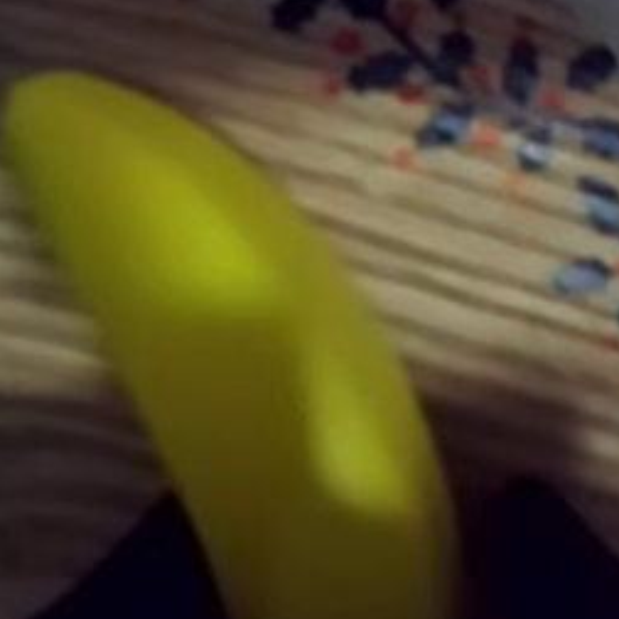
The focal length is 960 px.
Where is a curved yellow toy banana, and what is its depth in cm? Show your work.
Pixel: (239, 330)
Edge pixels: (155, 444), (387, 344)
Span in the image = √((387 − 155)² + (444 − 344)²) = 253 px
Actual span ≈ 3.1 cm
Depth = focal length × actual span / span in the image = 960 × 3.1 / 253 = 11.8 cm
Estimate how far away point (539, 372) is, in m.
0.128
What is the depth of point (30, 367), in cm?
12.4
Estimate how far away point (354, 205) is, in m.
0.121
